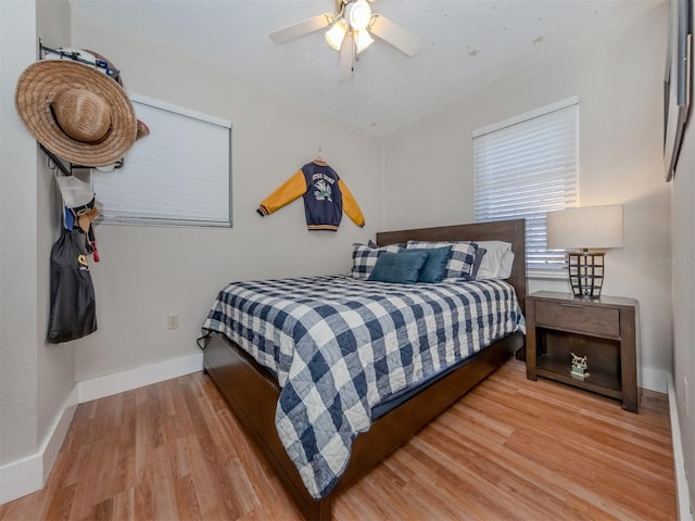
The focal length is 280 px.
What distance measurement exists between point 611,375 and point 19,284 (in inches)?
127

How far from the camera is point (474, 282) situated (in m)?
2.01

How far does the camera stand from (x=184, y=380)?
2061 mm

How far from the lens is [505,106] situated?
2.51m

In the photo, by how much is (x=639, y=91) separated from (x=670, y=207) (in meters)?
0.81

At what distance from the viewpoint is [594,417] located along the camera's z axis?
4.96ft

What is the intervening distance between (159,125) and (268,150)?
0.87 metres

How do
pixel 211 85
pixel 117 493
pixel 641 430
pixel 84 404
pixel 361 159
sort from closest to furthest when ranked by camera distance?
1. pixel 117 493
2. pixel 641 430
3. pixel 84 404
4. pixel 211 85
5. pixel 361 159

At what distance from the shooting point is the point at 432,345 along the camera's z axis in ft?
4.58

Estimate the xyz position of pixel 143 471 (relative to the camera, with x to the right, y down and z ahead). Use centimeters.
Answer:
(-87, 91, 118)

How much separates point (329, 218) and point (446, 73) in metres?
1.70

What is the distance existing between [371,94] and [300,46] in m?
0.88

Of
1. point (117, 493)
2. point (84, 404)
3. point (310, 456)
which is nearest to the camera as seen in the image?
point (310, 456)

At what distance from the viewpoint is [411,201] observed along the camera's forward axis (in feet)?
10.9

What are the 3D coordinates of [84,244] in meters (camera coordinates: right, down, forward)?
(-1.45, -0.09, 1.51)

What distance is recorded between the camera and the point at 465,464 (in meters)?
1.19

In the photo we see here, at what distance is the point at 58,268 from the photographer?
1.32m

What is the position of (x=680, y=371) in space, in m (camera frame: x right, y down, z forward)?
(1.46, 0.49, 1.21)

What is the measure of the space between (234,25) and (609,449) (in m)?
3.27

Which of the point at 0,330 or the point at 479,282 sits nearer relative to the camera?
the point at 0,330

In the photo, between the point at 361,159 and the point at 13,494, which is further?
the point at 361,159

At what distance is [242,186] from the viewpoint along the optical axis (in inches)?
97.0

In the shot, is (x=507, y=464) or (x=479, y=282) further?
(x=479, y=282)
